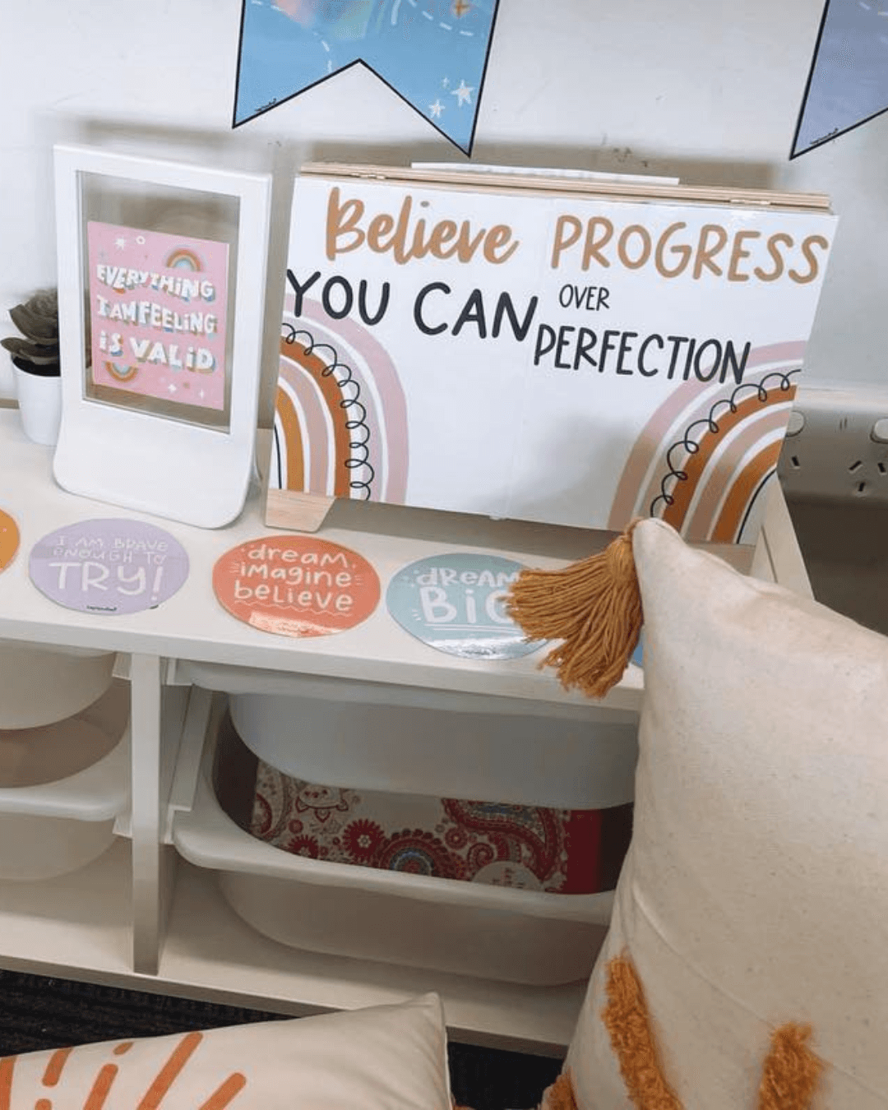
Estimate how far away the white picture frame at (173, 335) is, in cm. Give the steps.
Opposite edges: (159, 159), (137, 511)
Real span ≈ 30.2 cm
Apparent span = √((159 − 137)² + (511 − 159)²) = 353 px
Focal length ≈ 1210 px
Distance = focal length × real span ÷ apparent span = 1210 × 30.2 ÷ 353 = 103.5 cm
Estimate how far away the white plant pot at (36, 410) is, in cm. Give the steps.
Opposite edges: (14, 363), (53, 446)
Real span ≈ 8.3 cm
Apparent span = √((53 − 14)² + (446 − 363)²) = 92 px
Distance = focal length × real span ÷ apparent span = 1210 × 8.3 ÷ 92 = 109.2 cm
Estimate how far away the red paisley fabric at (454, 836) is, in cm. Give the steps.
Opposite edges: (252, 807), (606, 857)
Real span ≈ 34.8 cm
Apparent span = √((606 − 252)² + (857 − 807)²) = 358 px
Distance = focal length × real span ÷ apparent span = 1210 × 34.8 ÷ 358 = 117.6 cm
